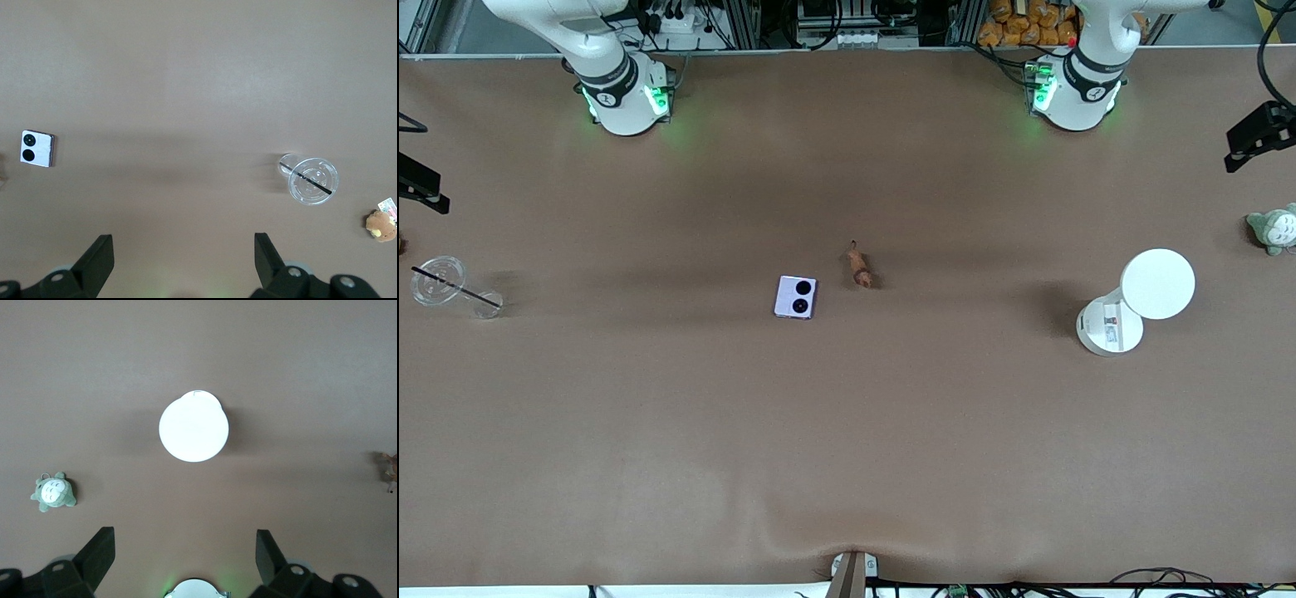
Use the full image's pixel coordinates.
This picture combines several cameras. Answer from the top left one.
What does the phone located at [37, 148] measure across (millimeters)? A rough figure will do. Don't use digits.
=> Eighty-four millimetres
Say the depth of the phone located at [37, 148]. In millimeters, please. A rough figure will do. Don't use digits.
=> Six hundred ten millimetres
